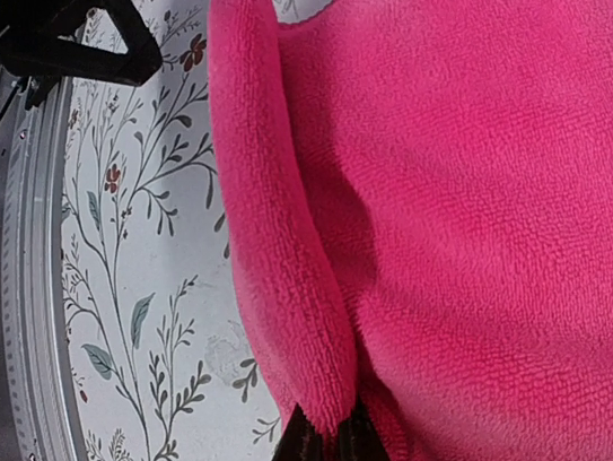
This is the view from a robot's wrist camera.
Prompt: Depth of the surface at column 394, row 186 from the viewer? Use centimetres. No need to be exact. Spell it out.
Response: ten centimetres

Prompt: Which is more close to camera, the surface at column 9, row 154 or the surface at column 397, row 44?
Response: the surface at column 397, row 44

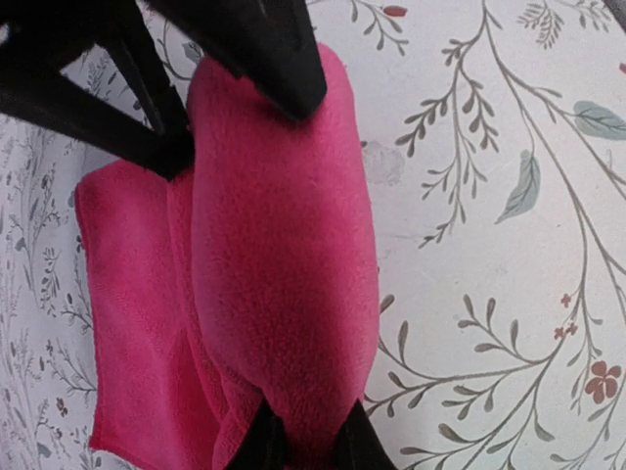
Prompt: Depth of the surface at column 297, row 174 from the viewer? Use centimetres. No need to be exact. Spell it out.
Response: eight centimetres

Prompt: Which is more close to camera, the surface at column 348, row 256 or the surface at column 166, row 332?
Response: the surface at column 348, row 256

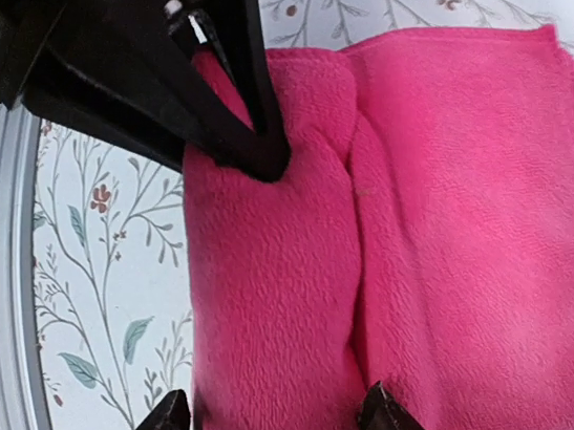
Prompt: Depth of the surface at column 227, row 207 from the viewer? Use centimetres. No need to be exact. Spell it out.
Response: ten centimetres

